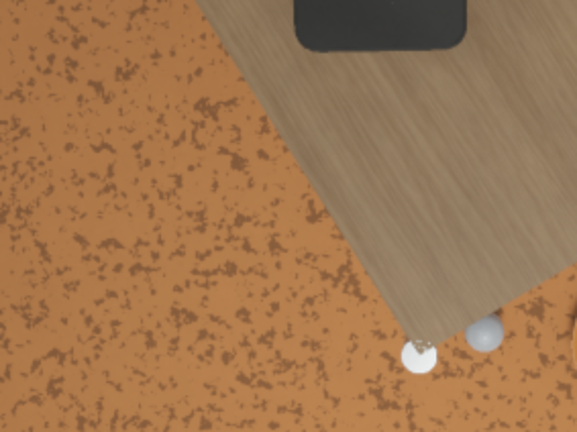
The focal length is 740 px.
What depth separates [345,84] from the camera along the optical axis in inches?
13.14

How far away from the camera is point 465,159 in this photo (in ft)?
1.079

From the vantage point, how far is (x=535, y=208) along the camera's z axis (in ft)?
1.071

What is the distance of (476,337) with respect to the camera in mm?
783

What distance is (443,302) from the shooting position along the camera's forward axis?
0.344m

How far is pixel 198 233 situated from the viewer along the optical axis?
2.853 ft

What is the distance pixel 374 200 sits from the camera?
0.342 metres

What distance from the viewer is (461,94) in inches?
12.73
